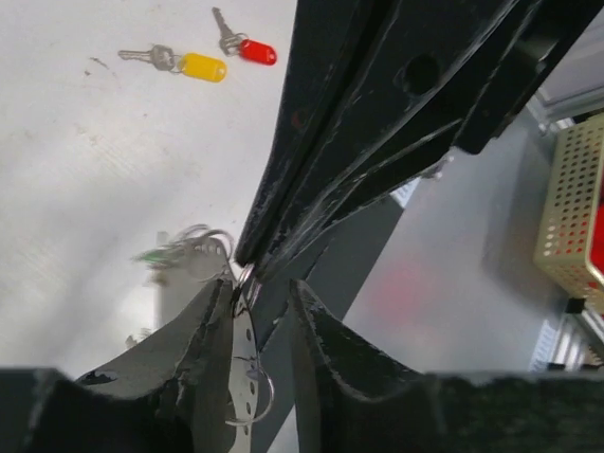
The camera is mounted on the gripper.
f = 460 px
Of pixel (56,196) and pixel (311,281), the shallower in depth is pixel (56,196).
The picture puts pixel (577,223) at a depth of 72 centimetres.
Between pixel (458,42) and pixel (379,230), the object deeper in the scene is pixel (379,230).
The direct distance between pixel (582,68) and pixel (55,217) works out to 79 centimetres.
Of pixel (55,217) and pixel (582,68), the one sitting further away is pixel (582,68).
